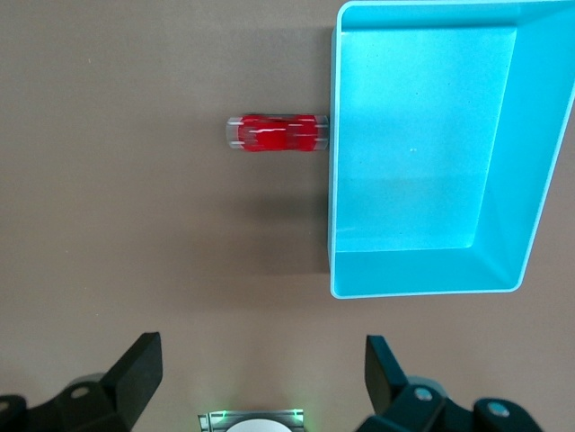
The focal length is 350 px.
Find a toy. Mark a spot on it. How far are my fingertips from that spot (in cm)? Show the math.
Where the fingertips would meet: at (266, 344), depth ≈ 16.4 cm
Toy: at (274, 134), depth ≈ 42.0 cm
Ahead = object depth - fingertip depth = 42.0 - 16.4 = 25.6 cm
Right of the fingertips ≈ -0.8 cm
Down from the fingertips ≈ -16.0 cm
Straight-line distance = sqrt(ahead^2 + right^2 + down^2) = sqrt(25.6^2 + (-0.8)^2 + (-16.0)^2) = 30.2 cm
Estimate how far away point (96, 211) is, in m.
0.483
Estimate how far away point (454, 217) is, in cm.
50.4
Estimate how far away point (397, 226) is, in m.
0.507
